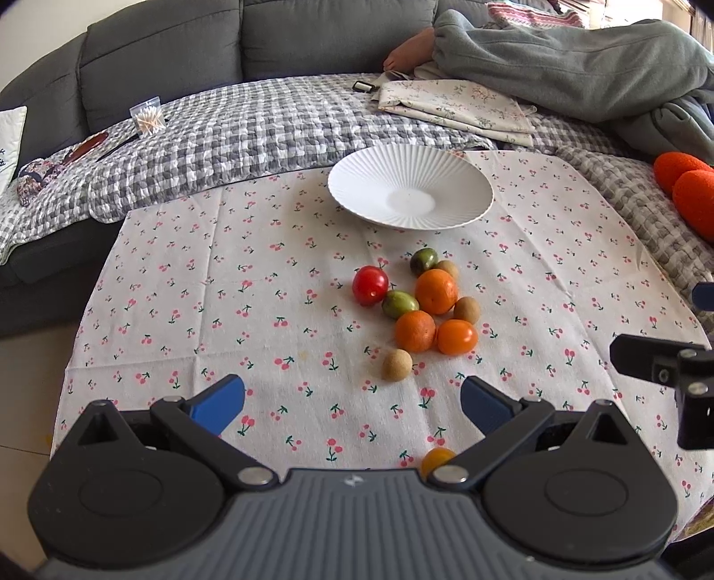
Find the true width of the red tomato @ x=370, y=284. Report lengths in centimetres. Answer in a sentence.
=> The physical width of the red tomato @ x=370, y=284 comes out to 3.5 centimeters.
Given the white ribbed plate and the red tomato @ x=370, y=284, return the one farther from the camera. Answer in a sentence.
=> Between the red tomato @ x=370, y=284 and the white ribbed plate, the one that lies farther from the camera is the white ribbed plate.
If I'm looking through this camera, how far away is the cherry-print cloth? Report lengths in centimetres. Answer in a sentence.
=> Measured from the camera, the cherry-print cloth is 36.1 centimeters away.
